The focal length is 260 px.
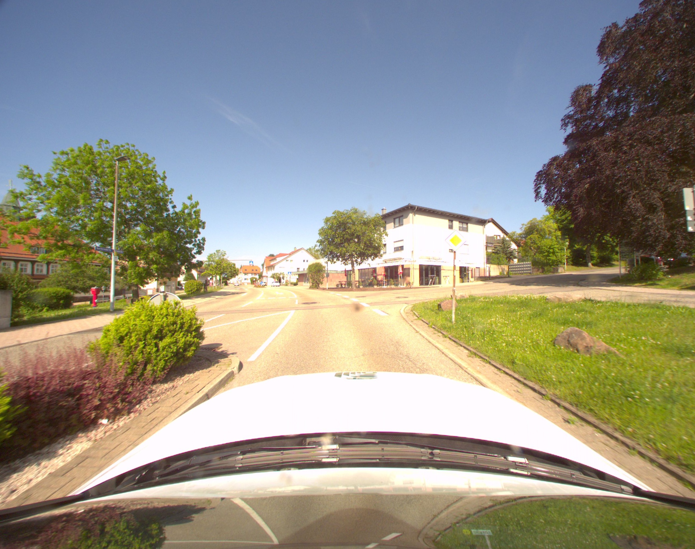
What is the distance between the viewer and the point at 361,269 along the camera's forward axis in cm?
3834

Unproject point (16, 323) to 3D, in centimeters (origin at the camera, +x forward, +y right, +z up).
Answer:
(885, -1142, -171)

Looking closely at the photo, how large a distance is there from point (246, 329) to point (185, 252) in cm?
1720

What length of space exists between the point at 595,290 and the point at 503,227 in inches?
1977

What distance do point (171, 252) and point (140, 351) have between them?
68.2ft

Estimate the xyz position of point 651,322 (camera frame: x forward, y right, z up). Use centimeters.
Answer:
(515, 592, -97)

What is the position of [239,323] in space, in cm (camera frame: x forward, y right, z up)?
(906, -392, -174)

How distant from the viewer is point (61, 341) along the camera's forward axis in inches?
276

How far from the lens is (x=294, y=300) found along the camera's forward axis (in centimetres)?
1801

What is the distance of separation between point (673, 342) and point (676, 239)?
1352 cm

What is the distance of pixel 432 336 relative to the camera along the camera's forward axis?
6.44m

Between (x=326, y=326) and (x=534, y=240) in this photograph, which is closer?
(x=326, y=326)

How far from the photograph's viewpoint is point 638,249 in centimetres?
1653

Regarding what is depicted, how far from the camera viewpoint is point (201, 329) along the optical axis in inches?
158

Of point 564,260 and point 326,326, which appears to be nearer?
point 326,326

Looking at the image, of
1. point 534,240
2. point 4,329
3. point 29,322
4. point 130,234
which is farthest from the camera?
point 534,240

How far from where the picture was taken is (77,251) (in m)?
16.4

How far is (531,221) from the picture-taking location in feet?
118

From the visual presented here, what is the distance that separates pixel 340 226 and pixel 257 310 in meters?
15.2

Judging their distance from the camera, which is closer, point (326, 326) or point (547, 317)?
point (547, 317)

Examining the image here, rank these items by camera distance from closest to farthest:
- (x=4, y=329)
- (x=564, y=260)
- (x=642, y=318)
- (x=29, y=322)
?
(x=642, y=318), (x=4, y=329), (x=29, y=322), (x=564, y=260)

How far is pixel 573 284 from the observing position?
59.2 ft

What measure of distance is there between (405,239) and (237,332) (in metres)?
24.7
